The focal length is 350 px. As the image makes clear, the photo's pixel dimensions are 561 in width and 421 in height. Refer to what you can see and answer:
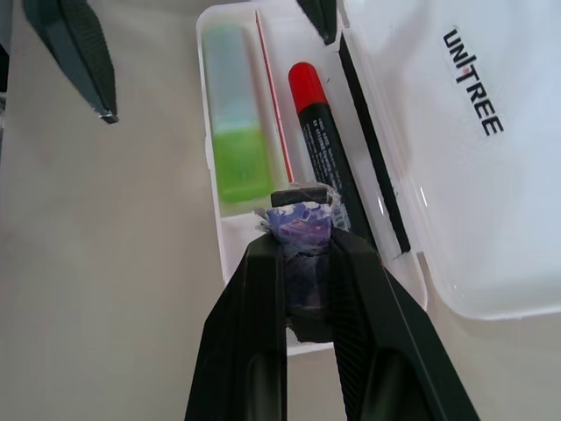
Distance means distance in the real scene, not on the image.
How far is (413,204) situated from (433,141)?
0.030 metres

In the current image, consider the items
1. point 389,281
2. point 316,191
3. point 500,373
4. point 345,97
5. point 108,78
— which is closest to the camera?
point 389,281

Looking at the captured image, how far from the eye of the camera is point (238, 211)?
17.6cm

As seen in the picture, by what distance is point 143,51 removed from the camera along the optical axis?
0.720 ft

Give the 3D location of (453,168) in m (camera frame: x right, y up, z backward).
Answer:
(0.077, 0.018, -0.145)

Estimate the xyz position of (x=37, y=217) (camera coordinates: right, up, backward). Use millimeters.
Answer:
(-127, -4, -184)

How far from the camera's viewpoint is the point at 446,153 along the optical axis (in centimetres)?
14.8

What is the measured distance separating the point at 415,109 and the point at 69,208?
0.185 metres

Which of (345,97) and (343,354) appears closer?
(343,354)

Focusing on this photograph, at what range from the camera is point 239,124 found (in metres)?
0.182

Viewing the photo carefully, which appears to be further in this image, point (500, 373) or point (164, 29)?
point (164, 29)

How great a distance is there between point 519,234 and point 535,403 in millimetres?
82

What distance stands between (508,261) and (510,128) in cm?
4.9

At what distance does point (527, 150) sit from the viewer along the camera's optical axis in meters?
0.121

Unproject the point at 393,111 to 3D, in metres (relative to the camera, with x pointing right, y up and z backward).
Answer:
(0.060, 0.050, -0.174)

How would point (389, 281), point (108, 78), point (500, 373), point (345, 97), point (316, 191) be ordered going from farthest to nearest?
point (345, 97), point (500, 373), point (108, 78), point (316, 191), point (389, 281)

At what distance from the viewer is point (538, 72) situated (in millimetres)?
118

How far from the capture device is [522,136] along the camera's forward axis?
0.122 meters

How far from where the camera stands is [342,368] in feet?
0.248

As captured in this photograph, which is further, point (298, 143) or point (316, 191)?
point (298, 143)

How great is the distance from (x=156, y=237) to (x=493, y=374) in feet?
0.564

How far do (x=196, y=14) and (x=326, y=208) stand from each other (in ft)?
0.662

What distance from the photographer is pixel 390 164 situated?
0.561 ft
